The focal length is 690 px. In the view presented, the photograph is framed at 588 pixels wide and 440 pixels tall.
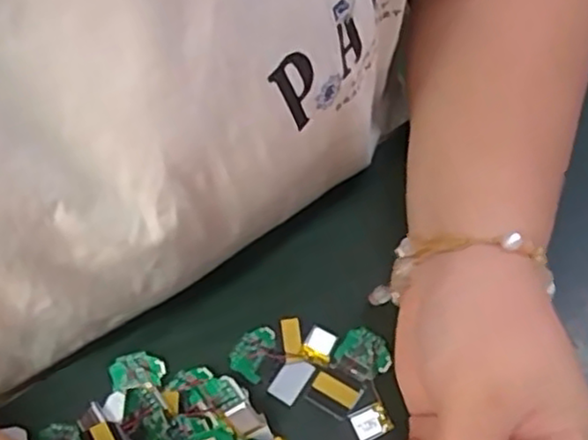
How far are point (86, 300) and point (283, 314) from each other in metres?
0.092

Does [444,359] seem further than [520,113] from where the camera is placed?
No

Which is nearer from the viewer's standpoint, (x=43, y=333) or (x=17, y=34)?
(x=17, y=34)

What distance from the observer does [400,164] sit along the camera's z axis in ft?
1.101

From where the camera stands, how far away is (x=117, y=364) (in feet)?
1.087

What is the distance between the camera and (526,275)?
0.255 m

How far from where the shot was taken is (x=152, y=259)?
0.902 ft

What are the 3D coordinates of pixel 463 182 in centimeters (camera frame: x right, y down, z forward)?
(7.1, -1.5, 28.7)

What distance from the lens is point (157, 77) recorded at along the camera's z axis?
224mm

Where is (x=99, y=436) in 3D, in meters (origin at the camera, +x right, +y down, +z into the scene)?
(-0.085, 0.096, 0.305)

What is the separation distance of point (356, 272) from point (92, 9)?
16.8cm

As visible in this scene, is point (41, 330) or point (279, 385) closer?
point (41, 330)

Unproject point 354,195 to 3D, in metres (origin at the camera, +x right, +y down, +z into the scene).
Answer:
(0.031, -0.011, 0.342)

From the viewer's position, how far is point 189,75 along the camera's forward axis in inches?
8.94

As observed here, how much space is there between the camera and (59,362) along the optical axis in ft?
1.070

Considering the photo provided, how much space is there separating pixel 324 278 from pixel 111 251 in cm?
10.9

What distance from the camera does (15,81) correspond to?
229 mm

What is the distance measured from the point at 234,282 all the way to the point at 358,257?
2.43 inches

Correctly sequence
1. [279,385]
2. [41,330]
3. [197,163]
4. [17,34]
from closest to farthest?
[17,34]
[197,163]
[41,330]
[279,385]

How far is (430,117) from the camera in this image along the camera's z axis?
31.5 cm

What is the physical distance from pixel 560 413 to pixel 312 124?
142 millimetres

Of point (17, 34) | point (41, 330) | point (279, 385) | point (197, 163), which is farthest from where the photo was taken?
point (279, 385)

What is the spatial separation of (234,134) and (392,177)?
0.370ft
